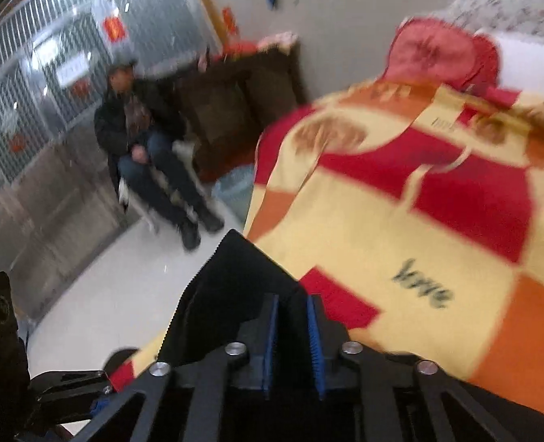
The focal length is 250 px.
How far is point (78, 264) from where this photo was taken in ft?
5.691

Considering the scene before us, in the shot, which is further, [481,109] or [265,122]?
[265,122]

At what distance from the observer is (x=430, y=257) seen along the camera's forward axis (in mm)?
183

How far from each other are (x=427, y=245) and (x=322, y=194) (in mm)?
134

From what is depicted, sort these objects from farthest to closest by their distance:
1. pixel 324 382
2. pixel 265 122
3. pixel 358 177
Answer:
pixel 265 122 → pixel 358 177 → pixel 324 382

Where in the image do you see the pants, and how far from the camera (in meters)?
[241, 281], 0.132 meters

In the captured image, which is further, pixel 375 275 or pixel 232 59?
pixel 232 59

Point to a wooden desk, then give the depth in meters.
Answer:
(236, 107), 2.326 meters

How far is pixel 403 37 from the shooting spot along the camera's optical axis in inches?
22.09

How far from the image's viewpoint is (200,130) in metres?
1.360

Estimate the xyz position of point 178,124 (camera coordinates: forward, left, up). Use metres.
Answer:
(1.439, 0.603, 0.624)

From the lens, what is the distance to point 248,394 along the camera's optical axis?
62 mm

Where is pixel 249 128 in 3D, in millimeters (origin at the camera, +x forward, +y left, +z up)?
(2421, 233, 944)

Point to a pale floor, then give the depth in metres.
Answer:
(115, 294), 1.350 metres

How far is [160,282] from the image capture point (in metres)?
1.274

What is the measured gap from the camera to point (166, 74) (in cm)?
144.6

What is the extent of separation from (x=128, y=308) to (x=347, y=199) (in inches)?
56.02

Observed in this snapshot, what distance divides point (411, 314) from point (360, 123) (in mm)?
425

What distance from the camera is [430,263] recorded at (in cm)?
18.0

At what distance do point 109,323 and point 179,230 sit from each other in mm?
731

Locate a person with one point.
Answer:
(143,152)
